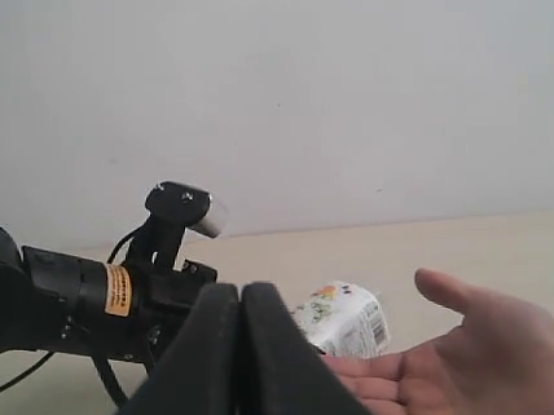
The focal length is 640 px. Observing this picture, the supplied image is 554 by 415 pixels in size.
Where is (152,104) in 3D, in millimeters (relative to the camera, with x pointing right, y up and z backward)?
(-148, 123, -743)

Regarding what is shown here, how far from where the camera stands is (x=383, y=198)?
0.740 metres

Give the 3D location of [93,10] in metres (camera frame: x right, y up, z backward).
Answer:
(-0.207, 0.222, -0.697)

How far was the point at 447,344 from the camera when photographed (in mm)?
356

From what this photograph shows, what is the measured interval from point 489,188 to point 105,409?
0.449 meters

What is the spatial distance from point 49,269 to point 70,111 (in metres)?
0.453

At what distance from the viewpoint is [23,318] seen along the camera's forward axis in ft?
1.117

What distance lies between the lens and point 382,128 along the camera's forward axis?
0.702 meters

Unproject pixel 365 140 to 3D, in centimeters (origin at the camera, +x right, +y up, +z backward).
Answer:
(9.8, 7.5, -71.2)

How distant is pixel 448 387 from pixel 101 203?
0.585m

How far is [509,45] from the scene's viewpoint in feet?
2.084

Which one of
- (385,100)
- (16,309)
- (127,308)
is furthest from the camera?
(385,100)

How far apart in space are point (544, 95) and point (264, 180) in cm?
31.2

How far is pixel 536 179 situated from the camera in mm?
692

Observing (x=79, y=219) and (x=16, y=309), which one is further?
(x=79, y=219)

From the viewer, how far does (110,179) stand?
806mm

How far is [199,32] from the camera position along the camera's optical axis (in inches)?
27.10

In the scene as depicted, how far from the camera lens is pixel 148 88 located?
0.733 meters

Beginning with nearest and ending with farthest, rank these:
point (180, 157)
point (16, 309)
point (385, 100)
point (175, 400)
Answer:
point (175, 400), point (16, 309), point (385, 100), point (180, 157)

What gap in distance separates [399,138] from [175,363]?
0.640 m

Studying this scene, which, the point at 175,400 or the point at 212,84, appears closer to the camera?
the point at 175,400

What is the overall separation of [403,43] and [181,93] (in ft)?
0.834

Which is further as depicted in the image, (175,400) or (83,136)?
(83,136)
